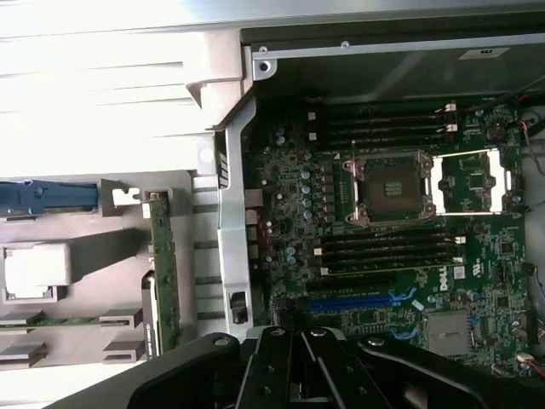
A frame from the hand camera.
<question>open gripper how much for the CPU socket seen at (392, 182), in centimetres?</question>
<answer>8.1 centimetres.</answer>
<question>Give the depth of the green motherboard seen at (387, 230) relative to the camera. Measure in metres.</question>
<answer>0.352 metres.</answer>
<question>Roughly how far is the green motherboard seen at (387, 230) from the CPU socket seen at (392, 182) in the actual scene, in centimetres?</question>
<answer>5.1 centimetres.</answer>
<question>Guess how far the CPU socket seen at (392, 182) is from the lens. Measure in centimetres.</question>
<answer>35.2 centimetres.</answer>
